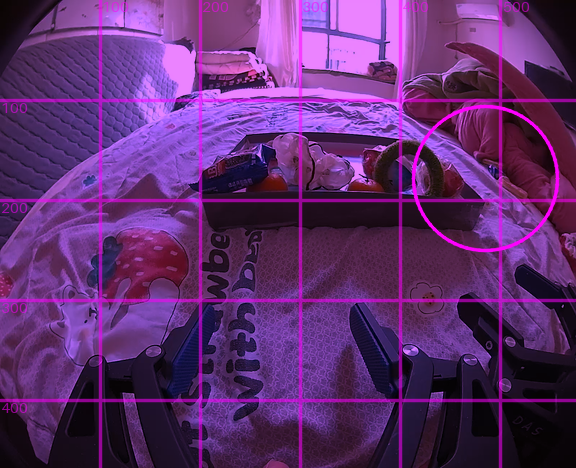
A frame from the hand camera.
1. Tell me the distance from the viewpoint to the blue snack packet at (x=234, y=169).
16.8cm
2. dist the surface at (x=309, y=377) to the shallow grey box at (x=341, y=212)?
13.4cm
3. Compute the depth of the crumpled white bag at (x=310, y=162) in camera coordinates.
19.2cm
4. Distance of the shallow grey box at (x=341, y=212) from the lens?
18.6cm
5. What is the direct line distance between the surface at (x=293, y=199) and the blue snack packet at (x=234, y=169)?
5.4cm
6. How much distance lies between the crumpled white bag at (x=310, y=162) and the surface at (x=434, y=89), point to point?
100.7cm
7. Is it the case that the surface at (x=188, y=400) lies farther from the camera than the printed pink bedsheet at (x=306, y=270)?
no
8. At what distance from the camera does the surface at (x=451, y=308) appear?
12.9cm
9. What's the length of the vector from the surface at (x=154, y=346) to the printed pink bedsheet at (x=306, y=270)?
11.3cm
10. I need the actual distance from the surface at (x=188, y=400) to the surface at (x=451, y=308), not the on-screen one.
18.6cm
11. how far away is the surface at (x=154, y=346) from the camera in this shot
7.0cm
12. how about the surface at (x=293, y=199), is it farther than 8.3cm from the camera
yes
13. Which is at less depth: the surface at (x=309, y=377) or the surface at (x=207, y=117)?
the surface at (x=309, y=377)
